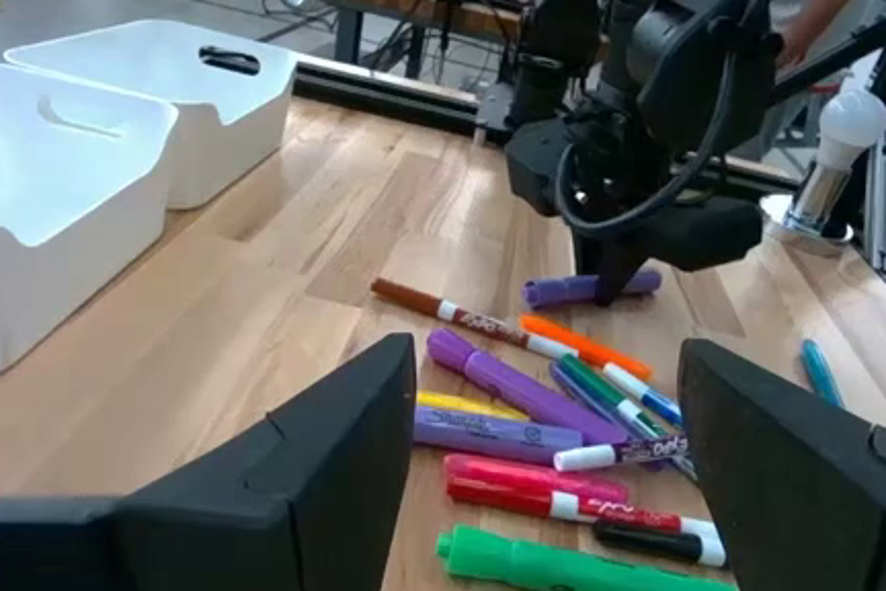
Input: Distance the end effector must still advance to draw even with the purple marker at x=480, y=366?
Output: Something like 22.4 centimetres.
Input: Shift the hand to face the green marker at x=593, y=571: how much over and up or down?
Output: 2.6 centimetres right and 14.7 centimetres down, then it's aligned.
Input: The purple marker at x=480, y=366, left or right of the fingertips, and how much?
Output: 2.2 centimetres left or so.
Input: How far forward, along the gripper's axis, is the red marker at x=558, y=505 from the tips of the jaws?
Output: Close to 13.8 centimetres.
Input: How far is the green marker at x=593, y=571 from me, looking through this camera?
Output: 25.7 centimetres, roughly.
Input: To get the red marker at x=558, y=505 straight ahead of the gripper, up or down in its camera view?
Output: Down, as the camera sees it.
